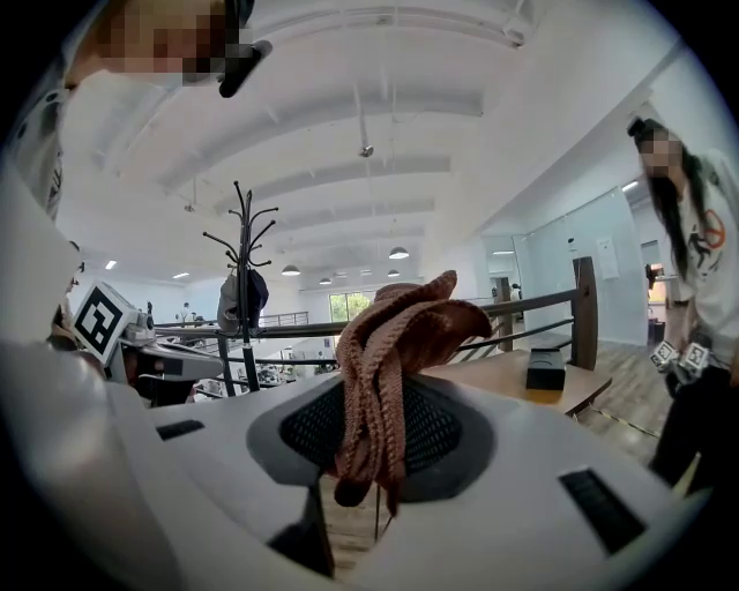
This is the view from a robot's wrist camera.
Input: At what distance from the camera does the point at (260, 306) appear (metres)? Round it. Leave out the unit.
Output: 0.73
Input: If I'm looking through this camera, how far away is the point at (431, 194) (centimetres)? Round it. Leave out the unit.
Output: 400
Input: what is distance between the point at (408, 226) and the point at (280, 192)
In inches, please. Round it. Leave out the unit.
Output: 150
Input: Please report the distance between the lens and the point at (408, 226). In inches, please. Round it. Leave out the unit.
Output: 213
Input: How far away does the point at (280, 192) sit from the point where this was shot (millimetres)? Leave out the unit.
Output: 3366
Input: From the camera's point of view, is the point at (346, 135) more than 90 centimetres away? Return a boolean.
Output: True
